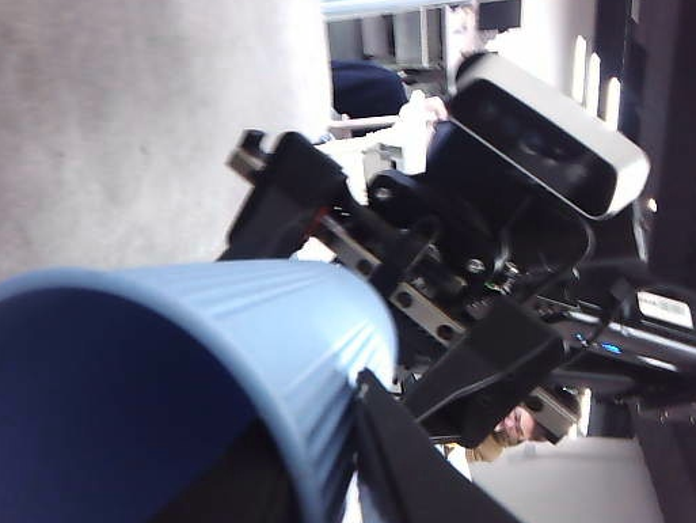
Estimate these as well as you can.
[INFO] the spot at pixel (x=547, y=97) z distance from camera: 202 millimetres
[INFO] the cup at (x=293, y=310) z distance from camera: 110 millimetres
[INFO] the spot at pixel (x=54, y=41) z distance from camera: 304 millimetres
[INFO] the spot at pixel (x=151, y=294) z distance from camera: 84 millimetres
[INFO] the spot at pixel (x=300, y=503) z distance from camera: 85 millimetres
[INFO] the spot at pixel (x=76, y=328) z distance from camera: 125 millimetres
